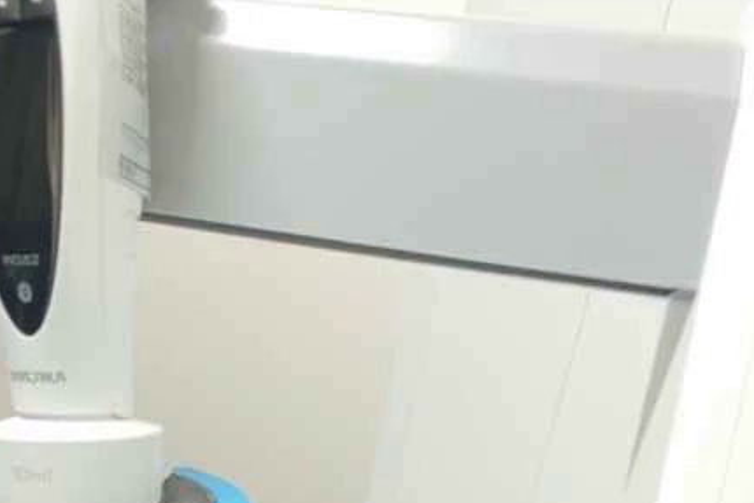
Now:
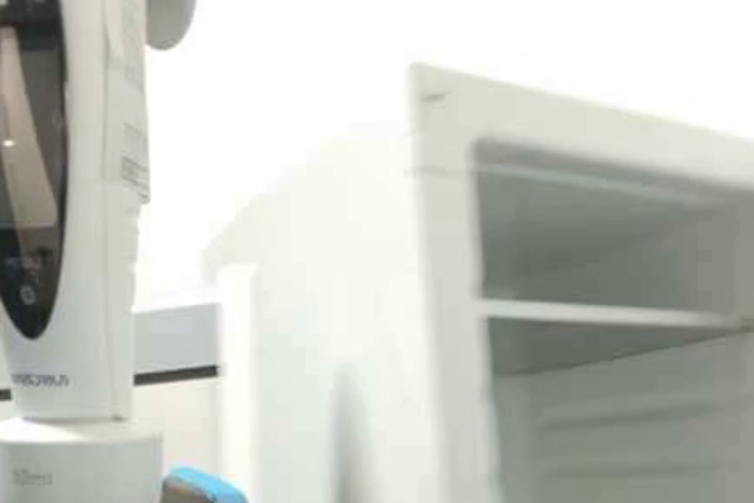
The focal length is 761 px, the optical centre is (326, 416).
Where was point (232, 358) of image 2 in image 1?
[746, 288]
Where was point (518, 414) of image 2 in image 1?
out of view
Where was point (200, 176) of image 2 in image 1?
out of view
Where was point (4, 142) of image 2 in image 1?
moved
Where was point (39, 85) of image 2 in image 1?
moved
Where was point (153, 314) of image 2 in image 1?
[543, 102]
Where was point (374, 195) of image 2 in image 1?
out of view
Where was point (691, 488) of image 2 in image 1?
out of view
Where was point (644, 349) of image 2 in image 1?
out of view
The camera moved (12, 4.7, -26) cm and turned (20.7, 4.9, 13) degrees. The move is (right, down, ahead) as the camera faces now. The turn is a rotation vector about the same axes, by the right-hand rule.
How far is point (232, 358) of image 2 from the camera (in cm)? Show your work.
In image 1: (746, 288)
Lens distortion: small
Corrected for the turn = (746, 288) rotated by (-20.7, -4.9, -13) degrees = (653, 483)
Shift in x = 653 - 232 = 421 px
Pixels from centre = 653 - 326 = 327 px
Depth = (focal length * move right - pixels from centre * move ahead) / shift = (761 * 12 - 327 * (-26)) / 421 = (9132 - (-8502)) / 421 = 17634 / 421 = 41.9 cm
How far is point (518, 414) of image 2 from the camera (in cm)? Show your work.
In image 1: out of view, so can't triangulate
Depth by eye: about 75.3 cm
